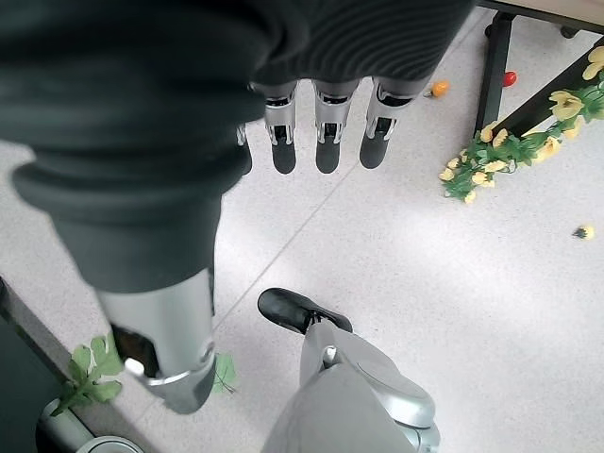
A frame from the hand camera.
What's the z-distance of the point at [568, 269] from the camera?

22.6 in

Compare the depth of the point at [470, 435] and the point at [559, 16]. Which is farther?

The point at [470, 435]

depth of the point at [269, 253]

24.1 in

